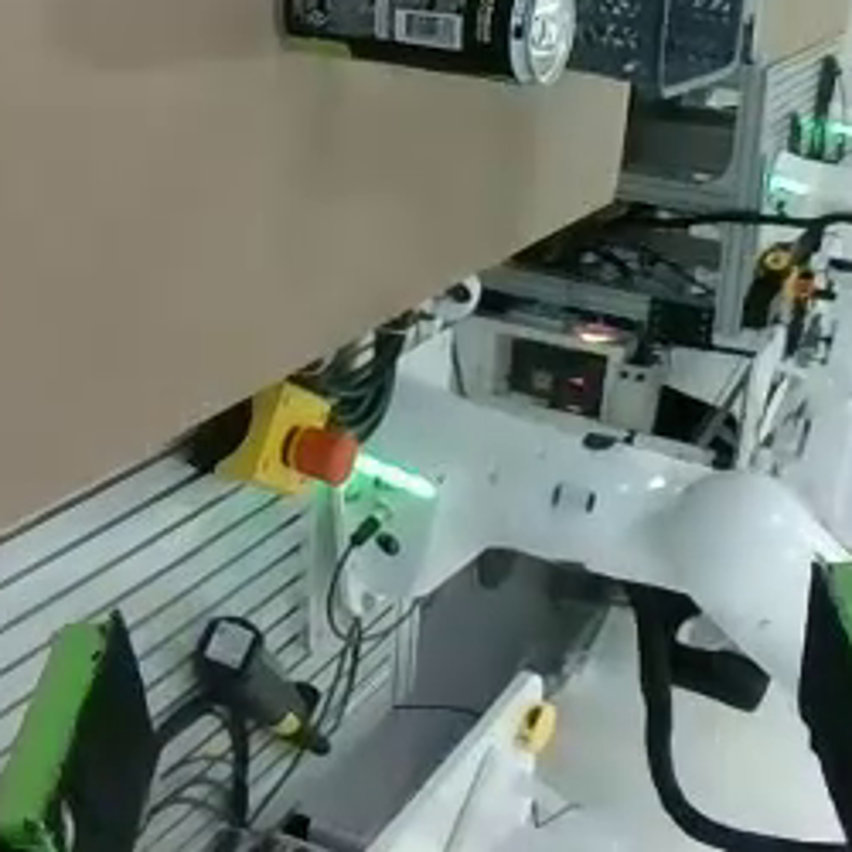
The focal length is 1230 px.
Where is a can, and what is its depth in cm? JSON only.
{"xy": [482, 18], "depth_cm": 55.9}
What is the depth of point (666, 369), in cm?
340.6
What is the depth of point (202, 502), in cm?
87.9
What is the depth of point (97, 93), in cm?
49.9
